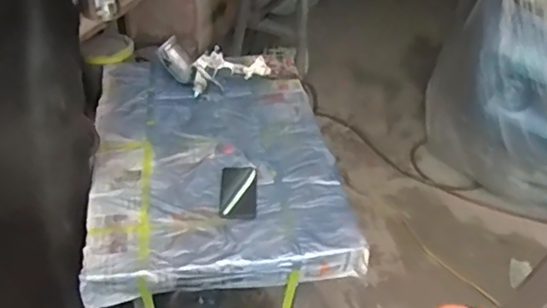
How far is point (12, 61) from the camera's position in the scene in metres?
1.08

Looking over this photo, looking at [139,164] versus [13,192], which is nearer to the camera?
[13,192]

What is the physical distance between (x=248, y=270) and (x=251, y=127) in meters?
0.49

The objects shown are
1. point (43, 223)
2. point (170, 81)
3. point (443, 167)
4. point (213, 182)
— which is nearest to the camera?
point (43, 223)

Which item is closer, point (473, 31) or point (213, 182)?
point (213, 182)

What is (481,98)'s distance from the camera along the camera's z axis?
2128mm

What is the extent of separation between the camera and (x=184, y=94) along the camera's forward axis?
1707 millimetres

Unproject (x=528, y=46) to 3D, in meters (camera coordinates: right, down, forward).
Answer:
(0.830, -0.348, 1.904)

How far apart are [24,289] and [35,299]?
0.04 m

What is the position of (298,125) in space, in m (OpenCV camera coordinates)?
(0.069, -0.075, 1.581)

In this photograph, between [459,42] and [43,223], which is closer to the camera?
[43,223]

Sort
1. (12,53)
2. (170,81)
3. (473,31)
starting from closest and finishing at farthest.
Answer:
(12,53) < (170,81) < (473,31)

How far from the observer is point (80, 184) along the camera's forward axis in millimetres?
1305

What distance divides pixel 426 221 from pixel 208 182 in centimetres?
138.7

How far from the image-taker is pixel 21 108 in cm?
111.0

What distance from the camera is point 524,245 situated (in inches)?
81.73

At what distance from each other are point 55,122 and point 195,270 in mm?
435

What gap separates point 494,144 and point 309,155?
1068 mm

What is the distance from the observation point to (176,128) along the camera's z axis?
61.81 inches

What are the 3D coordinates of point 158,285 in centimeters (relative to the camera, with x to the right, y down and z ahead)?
(-23.1, 26.6, 114.3)

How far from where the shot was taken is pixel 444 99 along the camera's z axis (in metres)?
2.42

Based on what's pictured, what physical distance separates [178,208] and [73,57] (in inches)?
15.65

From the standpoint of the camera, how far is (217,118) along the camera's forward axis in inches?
63.26
